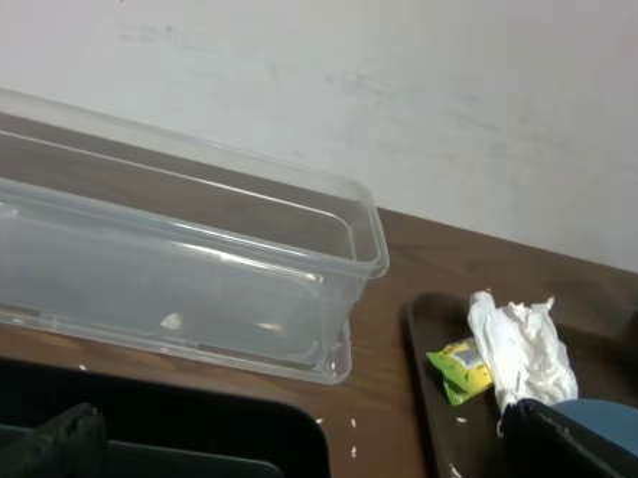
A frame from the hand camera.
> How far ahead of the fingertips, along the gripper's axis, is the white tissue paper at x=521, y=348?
About 22.3 cm
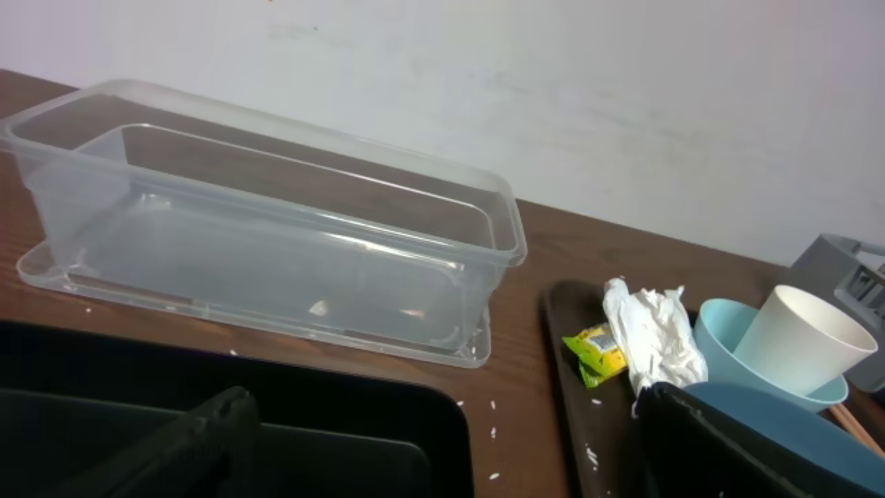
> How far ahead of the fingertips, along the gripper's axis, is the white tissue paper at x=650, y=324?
About 23.0 cm
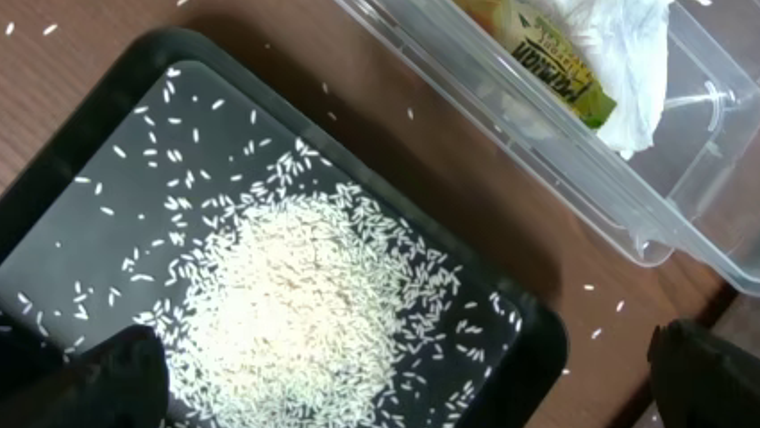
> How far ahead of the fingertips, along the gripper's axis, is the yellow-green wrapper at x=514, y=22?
About 23.0 cm
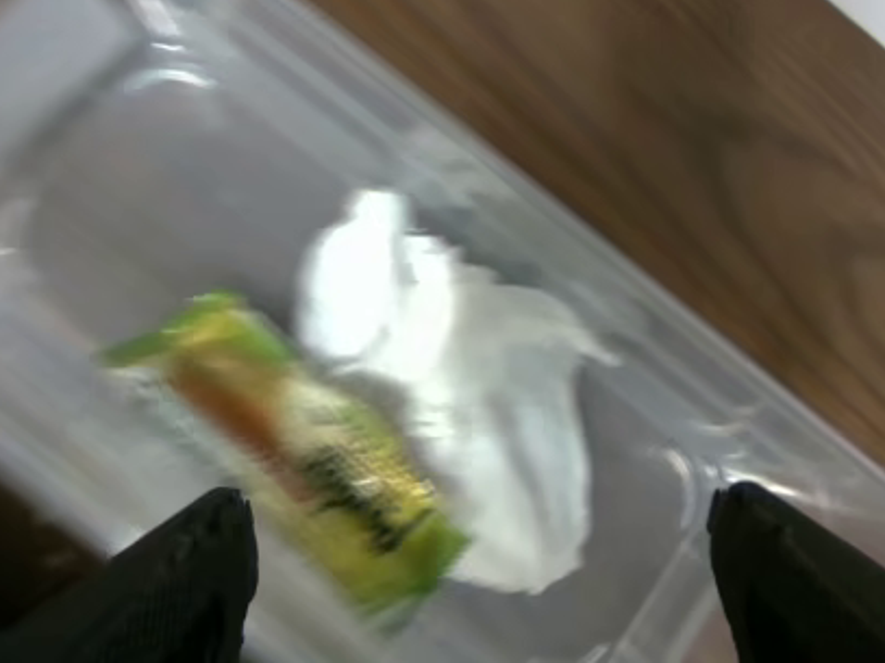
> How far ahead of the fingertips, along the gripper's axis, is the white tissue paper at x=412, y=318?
About 14.7 cm
